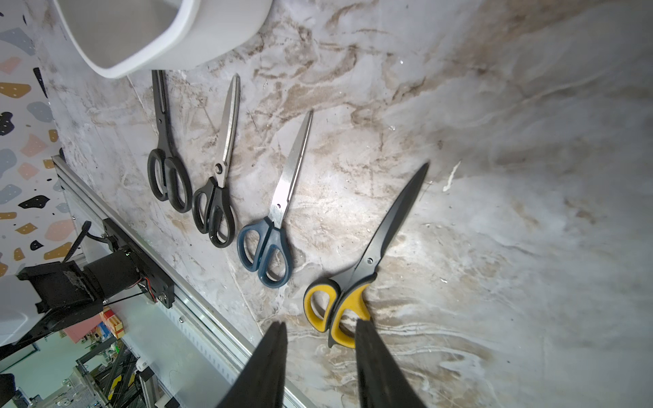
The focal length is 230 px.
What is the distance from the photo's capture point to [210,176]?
24.6 cm

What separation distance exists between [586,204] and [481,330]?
0.093 meters

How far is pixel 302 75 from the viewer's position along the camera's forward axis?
15.9 centimetres

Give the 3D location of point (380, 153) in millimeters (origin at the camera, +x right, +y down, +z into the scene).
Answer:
(38, -30, 149)

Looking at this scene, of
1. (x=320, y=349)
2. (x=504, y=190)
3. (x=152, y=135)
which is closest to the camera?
(x=504, y=190)

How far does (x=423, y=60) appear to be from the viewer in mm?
122

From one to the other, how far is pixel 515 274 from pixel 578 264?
2.7 cm

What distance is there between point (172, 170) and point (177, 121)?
55 mm

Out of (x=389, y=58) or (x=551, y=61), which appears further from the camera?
(x=389, y=58)

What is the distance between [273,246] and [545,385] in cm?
21.2

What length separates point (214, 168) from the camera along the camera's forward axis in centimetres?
22.6

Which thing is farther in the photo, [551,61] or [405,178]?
[405,178]

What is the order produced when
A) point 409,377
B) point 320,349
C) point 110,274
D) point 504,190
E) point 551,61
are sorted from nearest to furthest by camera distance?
point 551,61 → point 504,190 → point 409,377 → point 320,349 → point 110,274

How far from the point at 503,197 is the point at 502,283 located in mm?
52

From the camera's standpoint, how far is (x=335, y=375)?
24.9cm

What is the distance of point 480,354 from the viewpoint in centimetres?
16.0

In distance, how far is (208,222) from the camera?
0.835ft

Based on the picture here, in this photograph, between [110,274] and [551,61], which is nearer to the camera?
[551,61]

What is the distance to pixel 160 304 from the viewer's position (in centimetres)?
43.9

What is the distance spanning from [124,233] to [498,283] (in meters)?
0.550

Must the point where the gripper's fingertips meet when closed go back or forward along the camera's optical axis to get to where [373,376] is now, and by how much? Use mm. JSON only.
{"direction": "back", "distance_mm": 28}

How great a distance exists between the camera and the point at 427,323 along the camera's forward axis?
0.172 metres

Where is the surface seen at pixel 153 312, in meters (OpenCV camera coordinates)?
(-0.356, 0.218, 0.484)

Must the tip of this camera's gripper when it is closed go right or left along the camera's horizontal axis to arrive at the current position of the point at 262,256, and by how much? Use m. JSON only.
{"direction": "left", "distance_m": 0.059}

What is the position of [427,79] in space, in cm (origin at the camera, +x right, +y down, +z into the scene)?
(5.8, -6.3, 12.4)

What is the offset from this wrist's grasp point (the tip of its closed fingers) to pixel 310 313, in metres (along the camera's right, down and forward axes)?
(-0.011, 0.048, 0.123)

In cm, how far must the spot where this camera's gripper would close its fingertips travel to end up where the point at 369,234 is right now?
9.0
